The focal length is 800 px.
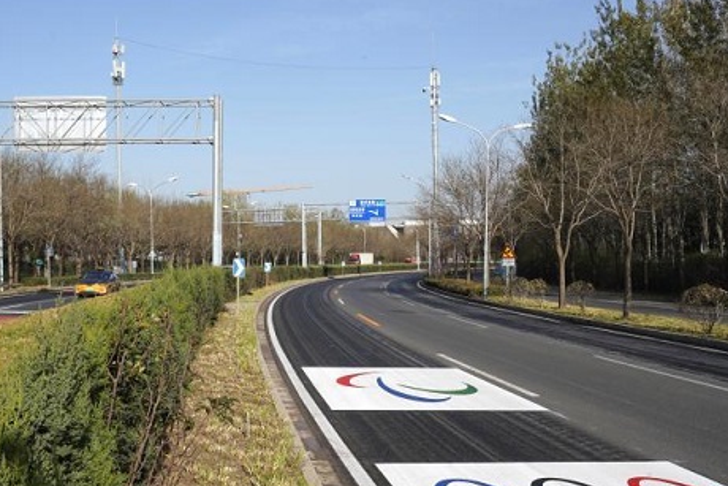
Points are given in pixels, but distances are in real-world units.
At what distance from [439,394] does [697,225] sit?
4401cm

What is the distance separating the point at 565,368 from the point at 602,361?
149cm

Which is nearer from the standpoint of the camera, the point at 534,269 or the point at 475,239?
the point at 475,239

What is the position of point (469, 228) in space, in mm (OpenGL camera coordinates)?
(6593, 877, -51914)

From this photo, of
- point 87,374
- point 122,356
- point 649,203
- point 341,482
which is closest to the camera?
point 87,374

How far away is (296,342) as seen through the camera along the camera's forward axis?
2007cm

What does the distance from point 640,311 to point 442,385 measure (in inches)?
935

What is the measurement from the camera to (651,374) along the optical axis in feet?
47.9

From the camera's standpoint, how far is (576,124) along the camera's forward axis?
3526 cm

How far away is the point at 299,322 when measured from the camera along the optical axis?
26758 mm

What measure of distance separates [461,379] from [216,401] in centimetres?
513

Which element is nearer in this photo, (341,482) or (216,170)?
(341,482)

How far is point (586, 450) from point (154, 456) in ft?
15.8

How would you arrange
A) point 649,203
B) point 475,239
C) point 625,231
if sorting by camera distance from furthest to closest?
point 475,239 → point 649,203 → point 625,231

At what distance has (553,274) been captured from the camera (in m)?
67.9

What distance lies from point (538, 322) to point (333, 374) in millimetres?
15033

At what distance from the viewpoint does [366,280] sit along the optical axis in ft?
258

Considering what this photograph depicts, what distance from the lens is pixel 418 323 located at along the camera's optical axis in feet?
85.2

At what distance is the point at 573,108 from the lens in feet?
127

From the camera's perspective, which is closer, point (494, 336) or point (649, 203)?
point (494, 336)

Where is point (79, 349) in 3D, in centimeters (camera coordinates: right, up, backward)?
(-155, -58, -425)

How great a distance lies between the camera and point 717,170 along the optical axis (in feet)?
77.4

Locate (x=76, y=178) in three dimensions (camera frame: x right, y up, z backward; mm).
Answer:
(-22545, 5105, -61553)
